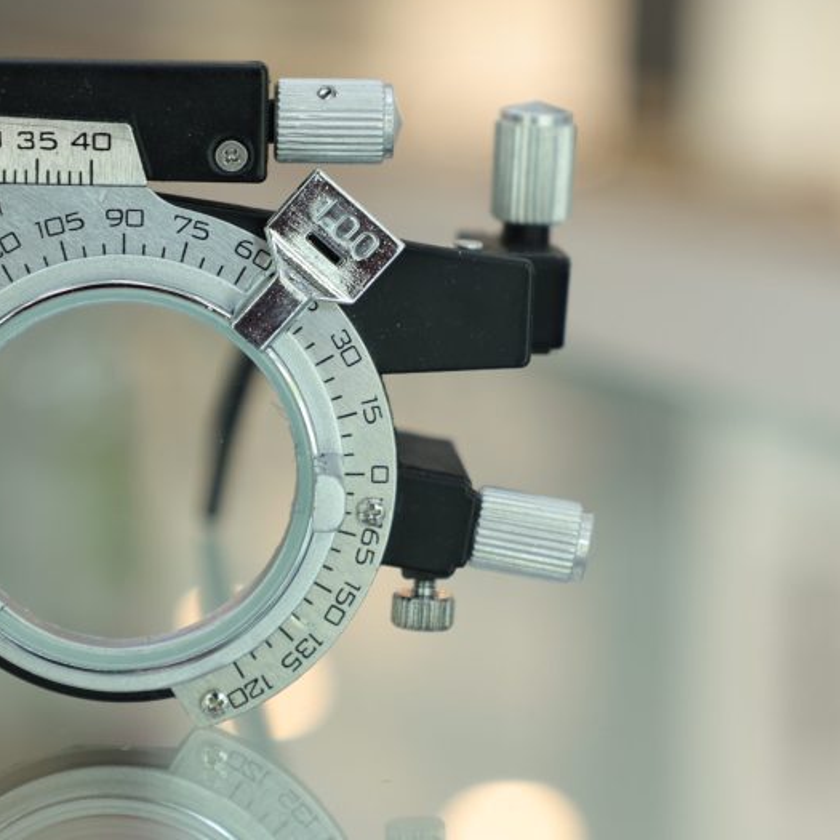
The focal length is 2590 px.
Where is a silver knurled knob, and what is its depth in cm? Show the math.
Location: (532, 535)
Opposite edges: (477, 524), (591, 546)
Size in pixels = √((591 - 477)² + (546 - 524)²) = 116 px
True size ≈ 1.1 cm
Distance = focal length × true size / size in pixels = 2590 × 1.1 / 116 = 24.6 cm
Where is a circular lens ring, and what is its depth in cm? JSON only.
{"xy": [180, 647], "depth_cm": 23.6}
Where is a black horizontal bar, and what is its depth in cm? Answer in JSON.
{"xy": [95, 95], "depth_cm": 23.1}
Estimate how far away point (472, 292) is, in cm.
24.0
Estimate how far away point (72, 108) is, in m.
0.231
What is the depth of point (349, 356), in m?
0.236
